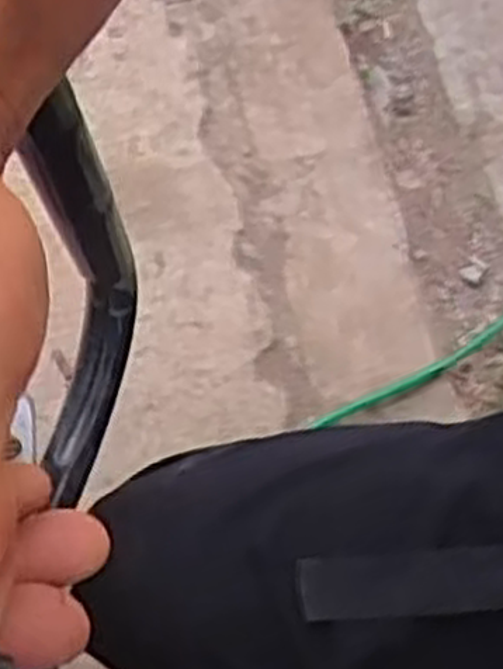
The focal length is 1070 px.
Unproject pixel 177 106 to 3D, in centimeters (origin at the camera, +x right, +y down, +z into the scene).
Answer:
(-6.9, -21.5, 100.2)

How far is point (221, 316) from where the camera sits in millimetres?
913

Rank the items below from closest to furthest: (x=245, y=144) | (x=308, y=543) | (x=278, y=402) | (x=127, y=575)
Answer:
1. (x=308, y=543)
2. (x=127, y=575)
3. (x=278, y=402)
4. (x=245, y=144)

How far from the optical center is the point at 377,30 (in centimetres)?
105.9

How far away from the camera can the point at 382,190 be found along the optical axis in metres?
0.986

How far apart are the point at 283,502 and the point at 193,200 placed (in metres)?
0.414

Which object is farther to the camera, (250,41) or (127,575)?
(250,41)

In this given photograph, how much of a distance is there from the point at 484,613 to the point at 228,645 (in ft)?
0.493

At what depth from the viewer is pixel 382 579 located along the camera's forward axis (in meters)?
0.565

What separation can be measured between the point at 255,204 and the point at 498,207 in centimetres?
22.0

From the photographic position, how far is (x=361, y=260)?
0.948 metres

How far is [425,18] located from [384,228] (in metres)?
0.227

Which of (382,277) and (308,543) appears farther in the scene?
(382,277)

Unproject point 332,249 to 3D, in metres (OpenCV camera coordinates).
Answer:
(0.071, -0.075, 0.947)

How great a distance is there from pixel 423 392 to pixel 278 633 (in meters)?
0.365

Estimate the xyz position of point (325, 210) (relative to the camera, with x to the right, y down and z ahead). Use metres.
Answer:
(0.066, -0.112, 0.963)

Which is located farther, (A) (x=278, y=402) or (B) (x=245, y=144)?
(B) (x=245, y=144)

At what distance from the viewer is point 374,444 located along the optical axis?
61.4 centimetres

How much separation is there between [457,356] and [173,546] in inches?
14.12

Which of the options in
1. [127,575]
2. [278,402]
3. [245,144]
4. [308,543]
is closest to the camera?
[308,543]

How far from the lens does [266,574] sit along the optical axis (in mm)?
589

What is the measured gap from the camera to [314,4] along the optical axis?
108.7 centimetres

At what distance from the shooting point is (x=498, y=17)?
1.050 meters
